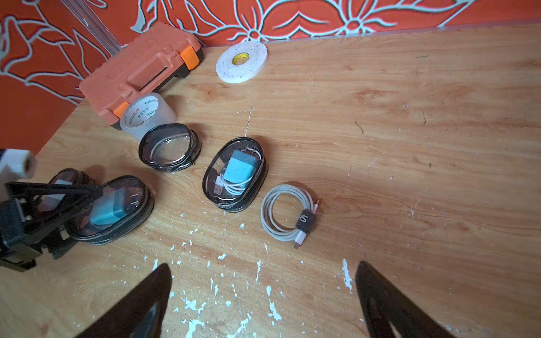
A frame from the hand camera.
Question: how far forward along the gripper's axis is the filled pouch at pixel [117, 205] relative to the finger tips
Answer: around 16.9 centimeters

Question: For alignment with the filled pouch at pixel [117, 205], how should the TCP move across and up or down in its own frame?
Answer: left 22.8 centimeters, down 9.3 centimeters

